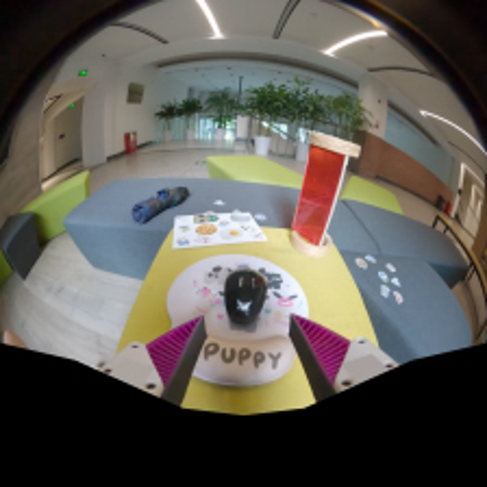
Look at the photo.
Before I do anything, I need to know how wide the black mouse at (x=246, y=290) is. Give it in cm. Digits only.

5.4

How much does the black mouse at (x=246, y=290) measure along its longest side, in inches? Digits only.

3.1

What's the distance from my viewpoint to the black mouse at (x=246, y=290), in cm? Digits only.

25.4

